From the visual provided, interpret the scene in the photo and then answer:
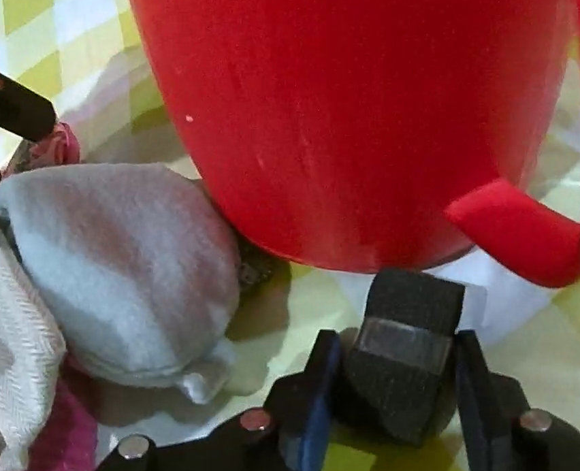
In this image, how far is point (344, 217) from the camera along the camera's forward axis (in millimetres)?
107

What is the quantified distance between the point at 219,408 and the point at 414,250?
7.9 centimetres

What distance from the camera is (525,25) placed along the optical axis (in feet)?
0.211

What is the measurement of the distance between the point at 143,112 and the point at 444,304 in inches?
7.31

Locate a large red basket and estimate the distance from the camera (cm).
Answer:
(358, 45), 6.7 cm

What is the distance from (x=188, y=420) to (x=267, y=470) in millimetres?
63

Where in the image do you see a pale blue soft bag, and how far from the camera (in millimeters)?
(133,271), 107 millimeters

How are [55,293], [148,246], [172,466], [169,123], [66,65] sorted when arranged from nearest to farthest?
[172,466], [55,293], [148,246], [169,123], [66,65]

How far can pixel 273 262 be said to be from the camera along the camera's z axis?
0.149 meters

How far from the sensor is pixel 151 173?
13.8cm

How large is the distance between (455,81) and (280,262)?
9.2 cm

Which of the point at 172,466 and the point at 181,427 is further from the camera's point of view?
the point at 181,427

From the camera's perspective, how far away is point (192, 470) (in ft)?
0.240

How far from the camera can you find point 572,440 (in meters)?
0.058

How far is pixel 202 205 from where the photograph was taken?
13.6cm

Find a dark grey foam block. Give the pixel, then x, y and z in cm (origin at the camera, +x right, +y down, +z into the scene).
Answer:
[406,359], at (3.0, 3.3, 10.5)

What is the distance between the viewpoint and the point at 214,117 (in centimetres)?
9.4

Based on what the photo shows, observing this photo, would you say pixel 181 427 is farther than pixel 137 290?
Yes

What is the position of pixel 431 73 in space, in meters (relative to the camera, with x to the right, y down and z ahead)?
(0.025, -0.031, 0.071)

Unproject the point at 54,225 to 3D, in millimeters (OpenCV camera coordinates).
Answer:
(-65, -2, 102)
